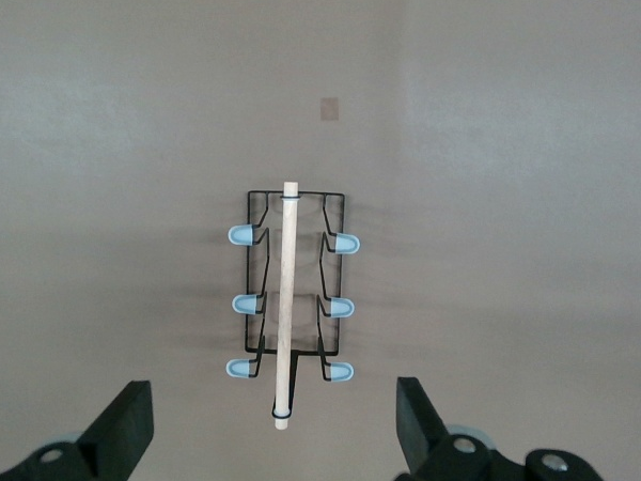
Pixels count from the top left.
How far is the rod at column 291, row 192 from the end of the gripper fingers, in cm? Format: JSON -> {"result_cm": 25.3}
